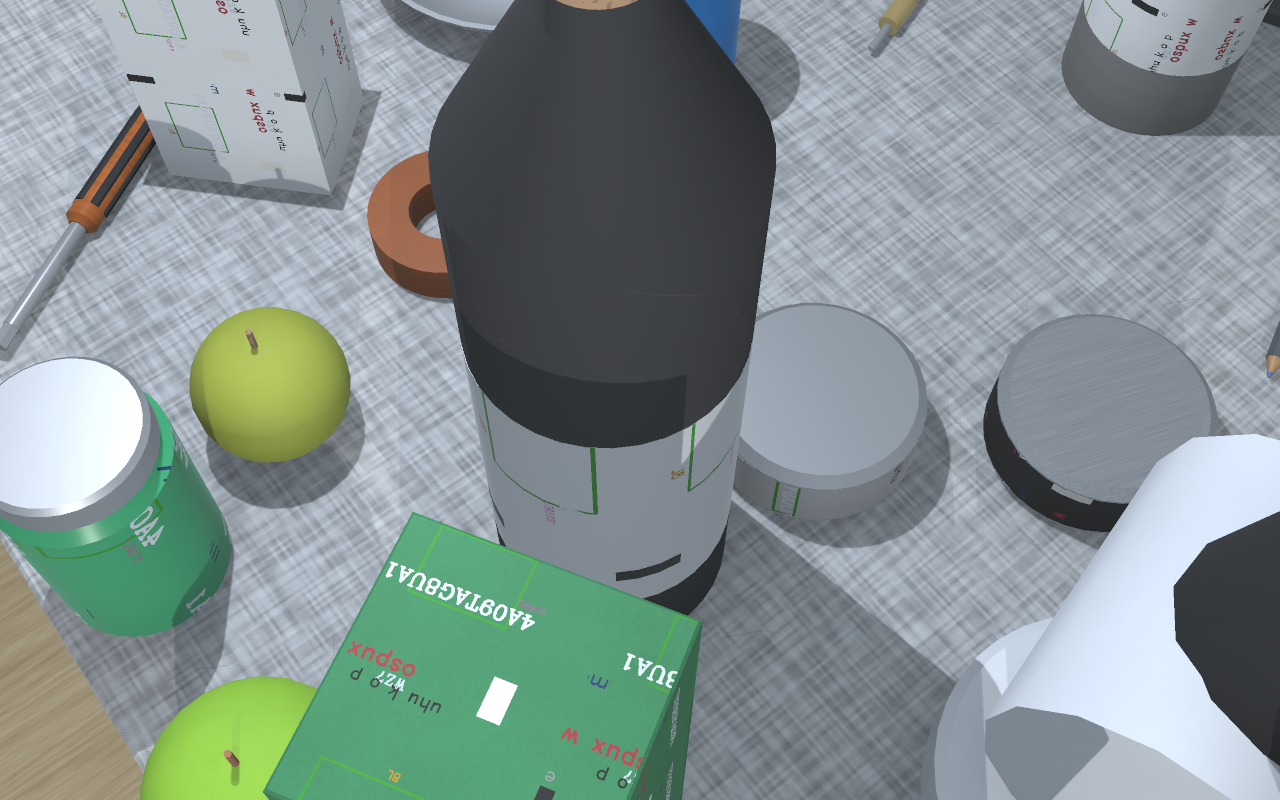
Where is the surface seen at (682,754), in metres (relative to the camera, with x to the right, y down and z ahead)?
(0.012, 0.096, 0.388)

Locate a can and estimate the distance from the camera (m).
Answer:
(827, 412), 0.550 m

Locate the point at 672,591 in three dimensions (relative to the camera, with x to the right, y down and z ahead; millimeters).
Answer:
(12, 69, 512)

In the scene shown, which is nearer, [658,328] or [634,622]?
[634,622]

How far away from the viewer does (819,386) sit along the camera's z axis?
0.556 m

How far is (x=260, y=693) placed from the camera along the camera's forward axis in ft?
1.523

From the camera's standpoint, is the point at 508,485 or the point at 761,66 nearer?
the point at 508,485

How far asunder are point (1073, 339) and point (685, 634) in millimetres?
311

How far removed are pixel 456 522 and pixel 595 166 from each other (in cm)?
27.0

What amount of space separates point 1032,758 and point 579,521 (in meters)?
0.152

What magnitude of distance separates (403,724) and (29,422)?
22.9cm

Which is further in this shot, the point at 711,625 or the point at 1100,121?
the point at 1100,121

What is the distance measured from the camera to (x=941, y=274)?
0.626 m

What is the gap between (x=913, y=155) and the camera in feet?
2.165

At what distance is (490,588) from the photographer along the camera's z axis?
1.045 feet

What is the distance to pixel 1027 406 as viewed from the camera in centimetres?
55.2

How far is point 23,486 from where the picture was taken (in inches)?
17.85

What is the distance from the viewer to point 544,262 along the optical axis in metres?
0.337
